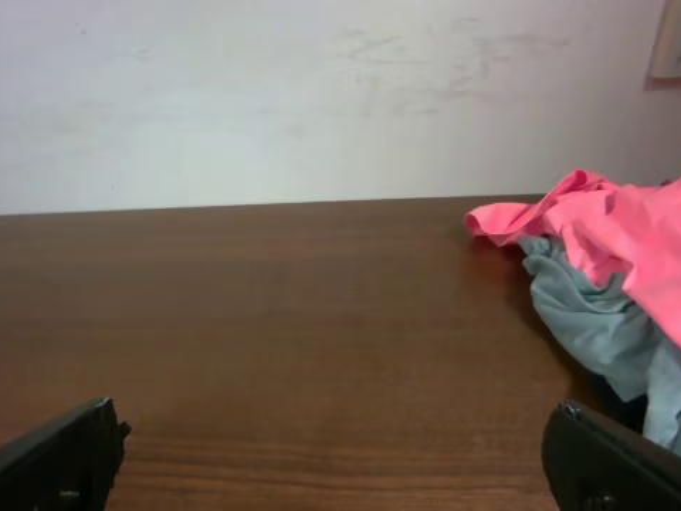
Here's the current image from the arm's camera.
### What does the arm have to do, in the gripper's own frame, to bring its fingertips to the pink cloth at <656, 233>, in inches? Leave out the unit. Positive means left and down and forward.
[-9.9, 2.5, 10.3]

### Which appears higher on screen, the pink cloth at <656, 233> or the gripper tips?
The pink cloth at <656, 233>.

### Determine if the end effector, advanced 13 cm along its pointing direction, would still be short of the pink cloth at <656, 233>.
Yes.

